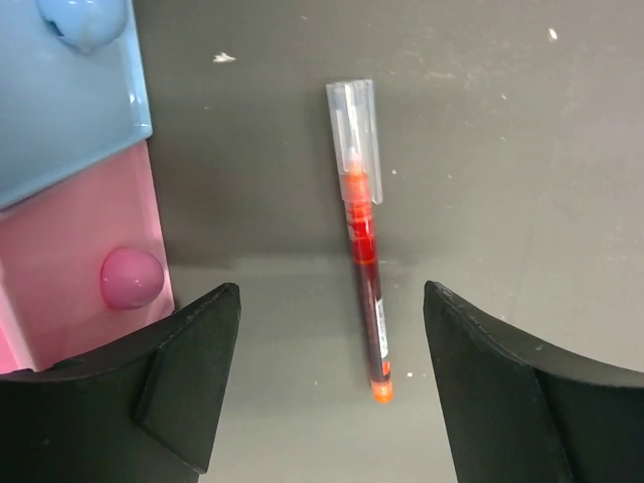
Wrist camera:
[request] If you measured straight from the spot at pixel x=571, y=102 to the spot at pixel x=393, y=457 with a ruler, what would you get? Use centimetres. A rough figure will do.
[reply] They're about 19 centimetres apart.
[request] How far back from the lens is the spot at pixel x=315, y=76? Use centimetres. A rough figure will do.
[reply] 13 centimetres, roughly.
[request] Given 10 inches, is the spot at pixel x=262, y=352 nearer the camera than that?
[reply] Yes
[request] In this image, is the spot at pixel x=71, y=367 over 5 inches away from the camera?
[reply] No
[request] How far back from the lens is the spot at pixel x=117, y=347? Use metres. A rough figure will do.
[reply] The depth is 0.09 metres.
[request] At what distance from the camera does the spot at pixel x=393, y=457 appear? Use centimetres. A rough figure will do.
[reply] Depth: 21 centimetres.
